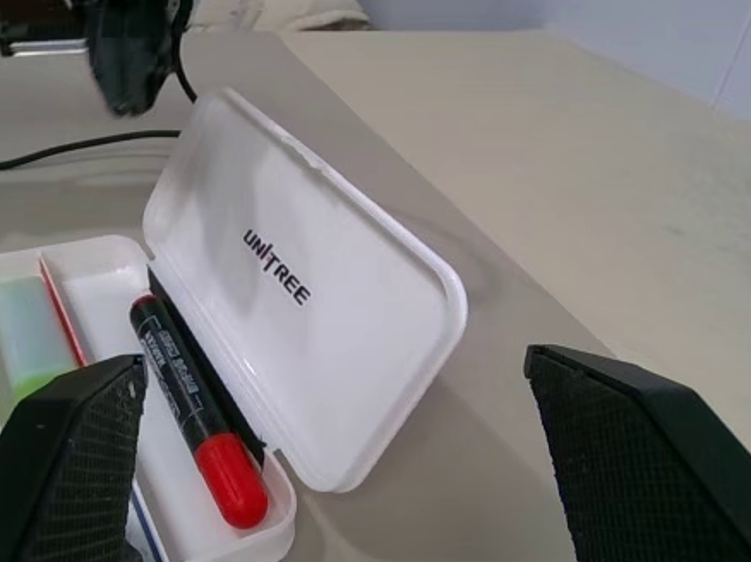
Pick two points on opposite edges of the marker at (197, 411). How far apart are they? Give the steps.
Actual size: about 1.5 cm
Endpoints: (176, 422), (215, 403)
Size in the image = sqrt((215 - 176)^2 + (422 - 403)^2) = 43 px
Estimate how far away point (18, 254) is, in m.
0.291
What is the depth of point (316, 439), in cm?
21.0
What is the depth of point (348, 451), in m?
0.199
